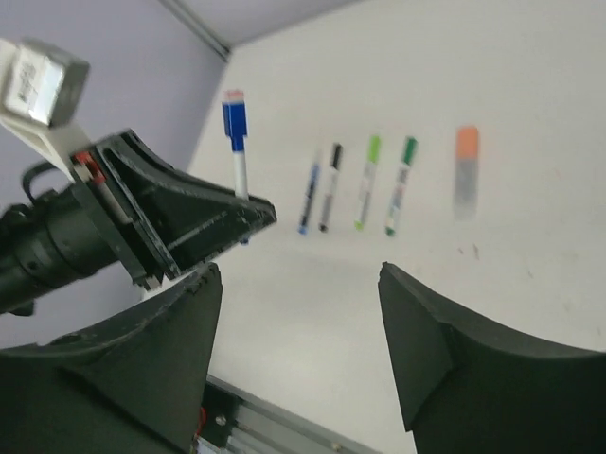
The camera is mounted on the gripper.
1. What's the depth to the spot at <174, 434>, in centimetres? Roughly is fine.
10 cm
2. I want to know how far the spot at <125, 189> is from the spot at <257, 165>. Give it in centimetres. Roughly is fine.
47 cm
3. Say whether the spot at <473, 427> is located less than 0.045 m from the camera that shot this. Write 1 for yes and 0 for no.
0
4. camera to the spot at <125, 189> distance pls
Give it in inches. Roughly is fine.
9 in
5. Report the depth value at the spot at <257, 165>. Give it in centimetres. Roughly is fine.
68 cm
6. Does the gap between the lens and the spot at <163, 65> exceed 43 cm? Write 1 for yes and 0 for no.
1
